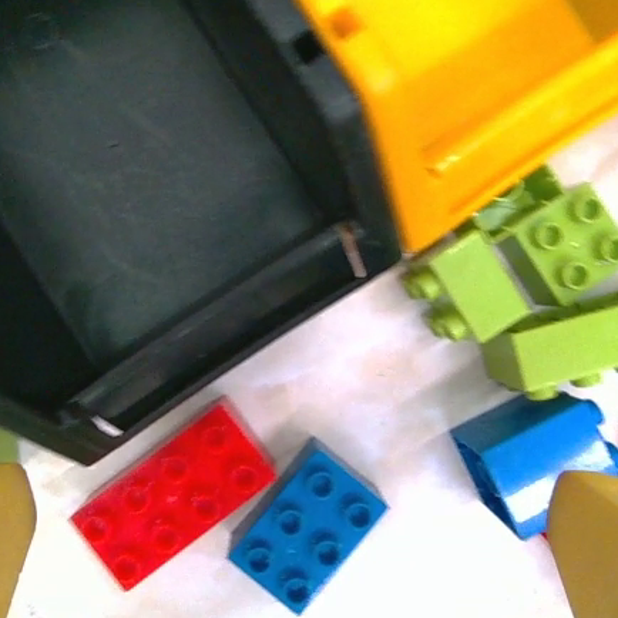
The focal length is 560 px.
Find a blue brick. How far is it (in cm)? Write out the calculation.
Position in the image: (308, 523)
Endpoints: (258, 583), (351, 470)
Size in pixels = sqrt((351 - 258)**2 + (583 - 470)**2) = 146 px
Physical size ~ 4.8 cm
Distance from the camera = focal length * physical size / size in pixels = 560 * 4.8 / 146 = 18.4 cm
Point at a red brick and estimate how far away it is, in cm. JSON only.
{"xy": [173, 494], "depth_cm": 18.5}
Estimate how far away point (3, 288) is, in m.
0.176
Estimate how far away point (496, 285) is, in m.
0.177
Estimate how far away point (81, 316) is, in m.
0.201
